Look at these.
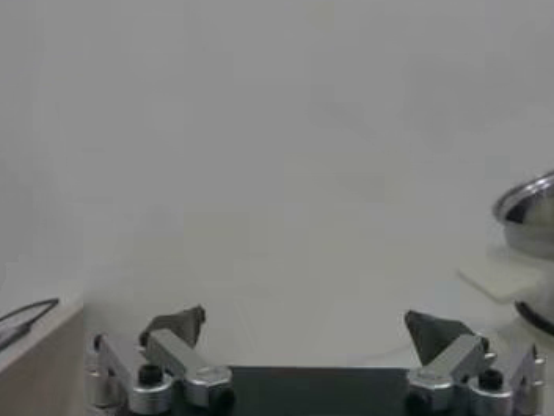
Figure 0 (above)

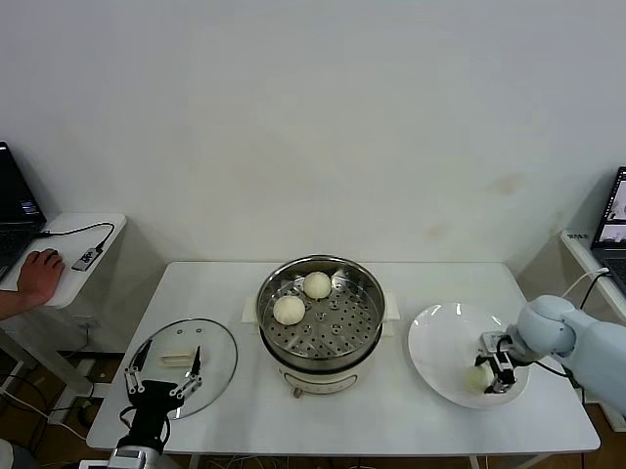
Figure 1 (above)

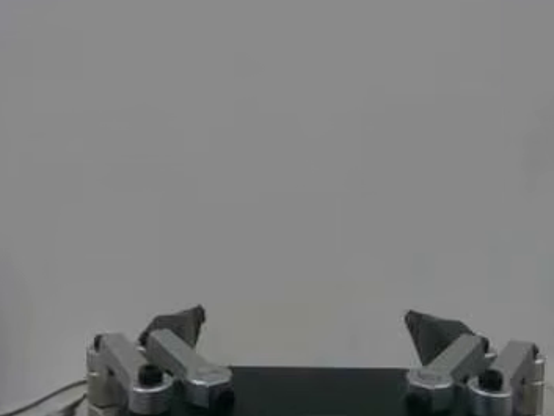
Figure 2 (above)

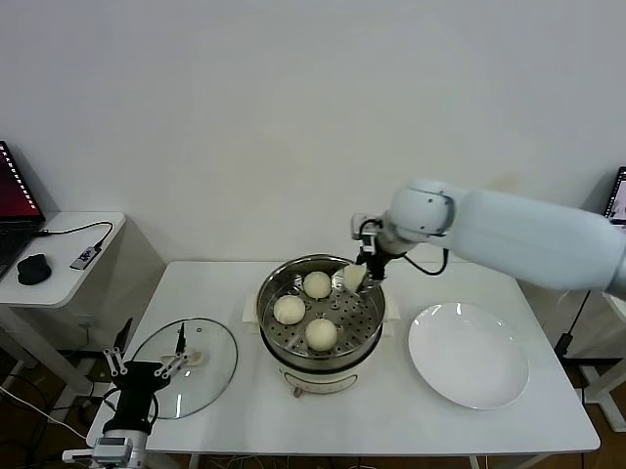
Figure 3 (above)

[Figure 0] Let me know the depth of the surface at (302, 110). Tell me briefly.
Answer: 669mm, roughly.
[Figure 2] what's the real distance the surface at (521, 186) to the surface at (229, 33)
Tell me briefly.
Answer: approx 421mm
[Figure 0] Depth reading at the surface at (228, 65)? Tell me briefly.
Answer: Around 668mm.
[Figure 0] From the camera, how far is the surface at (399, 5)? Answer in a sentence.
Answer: The camera is 641mm from the surface at (399, 5).
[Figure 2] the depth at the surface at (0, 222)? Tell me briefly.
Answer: Around 741mm.
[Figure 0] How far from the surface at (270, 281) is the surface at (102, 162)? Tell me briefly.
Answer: Close to 279mm.
